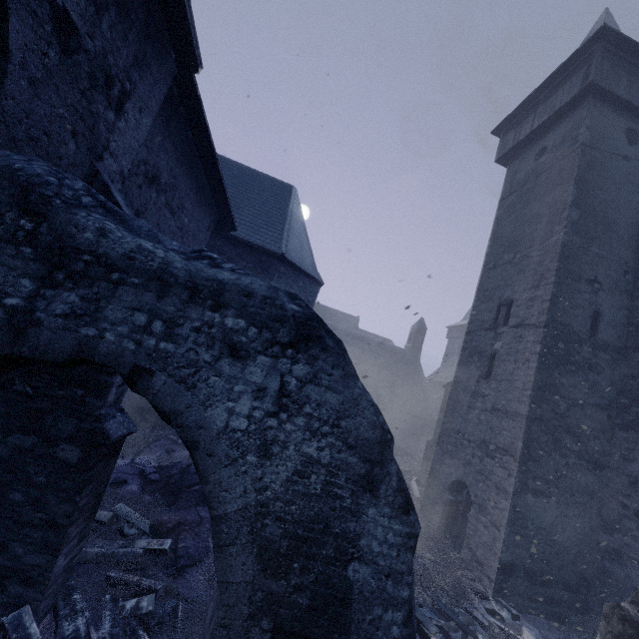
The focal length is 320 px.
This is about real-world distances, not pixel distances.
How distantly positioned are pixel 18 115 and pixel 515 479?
10.1m

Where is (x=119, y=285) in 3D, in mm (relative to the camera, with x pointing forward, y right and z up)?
(2354, -1475, 254)

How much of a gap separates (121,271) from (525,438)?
28.9 ft

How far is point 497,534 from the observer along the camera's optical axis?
732 centimetres

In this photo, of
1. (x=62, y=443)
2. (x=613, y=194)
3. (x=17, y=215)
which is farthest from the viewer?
(x=613, y=194)

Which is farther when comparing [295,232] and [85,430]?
[295,232]

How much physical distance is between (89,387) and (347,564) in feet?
10.6

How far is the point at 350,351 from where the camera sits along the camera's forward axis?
31.7 meters

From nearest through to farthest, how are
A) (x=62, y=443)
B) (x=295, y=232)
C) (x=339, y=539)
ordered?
(x=339, y=539)
(x=62, y=443)
(x=295, y=232)

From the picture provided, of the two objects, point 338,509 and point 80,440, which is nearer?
point 338,509

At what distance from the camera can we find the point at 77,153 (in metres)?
3.53

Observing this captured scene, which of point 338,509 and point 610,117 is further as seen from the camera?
point 610,117

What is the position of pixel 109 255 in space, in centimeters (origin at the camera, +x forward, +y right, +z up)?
(237, -156, 48)

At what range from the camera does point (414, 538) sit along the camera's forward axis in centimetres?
225

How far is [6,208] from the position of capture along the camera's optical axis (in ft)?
7.78

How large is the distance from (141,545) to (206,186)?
314 inches

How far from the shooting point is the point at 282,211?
15.1m

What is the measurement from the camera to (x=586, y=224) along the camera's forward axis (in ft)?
28.7

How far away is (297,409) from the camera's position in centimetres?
230

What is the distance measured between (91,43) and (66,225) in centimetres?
227

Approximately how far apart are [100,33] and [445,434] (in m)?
11.7

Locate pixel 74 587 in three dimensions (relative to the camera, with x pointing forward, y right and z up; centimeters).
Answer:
(378, -290, -317)

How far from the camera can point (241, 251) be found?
1304 centimetres
